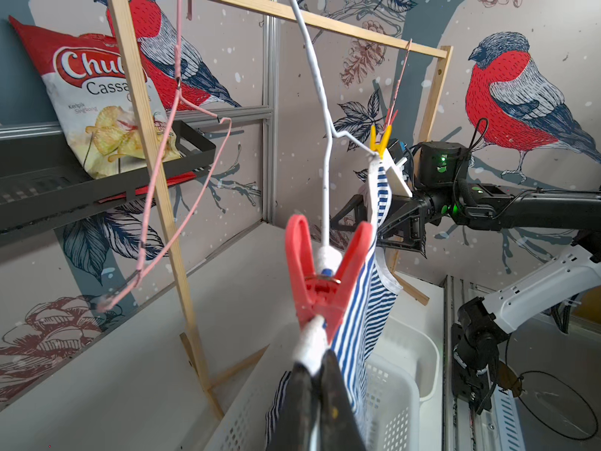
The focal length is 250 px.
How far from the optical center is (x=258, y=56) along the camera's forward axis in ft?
2.71

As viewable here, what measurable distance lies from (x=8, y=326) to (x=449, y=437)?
2.721 feet

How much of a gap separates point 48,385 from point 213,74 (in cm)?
74.1

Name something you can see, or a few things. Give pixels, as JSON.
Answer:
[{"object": "red clothespin", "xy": [321, 296]}, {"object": "yellow clothespin", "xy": [379, 139]}]

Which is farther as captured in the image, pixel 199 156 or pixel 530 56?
pixel 530 56

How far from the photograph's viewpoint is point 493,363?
0.54m

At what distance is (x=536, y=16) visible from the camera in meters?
0.54

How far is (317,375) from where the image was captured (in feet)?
0.24

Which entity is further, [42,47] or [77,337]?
[77,337]

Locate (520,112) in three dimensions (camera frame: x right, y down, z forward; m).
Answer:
(0.553, -0.265, 0.612)

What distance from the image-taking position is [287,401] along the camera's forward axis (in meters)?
0.07

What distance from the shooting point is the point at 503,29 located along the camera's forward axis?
569mm

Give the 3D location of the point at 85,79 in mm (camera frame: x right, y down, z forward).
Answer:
(-345, -219, 414)

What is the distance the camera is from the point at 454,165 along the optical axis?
392 millimetres

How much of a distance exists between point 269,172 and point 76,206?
708 millimetres

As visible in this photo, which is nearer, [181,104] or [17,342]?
[17,342]

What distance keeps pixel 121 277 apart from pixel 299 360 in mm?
735

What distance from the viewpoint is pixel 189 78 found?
651mm
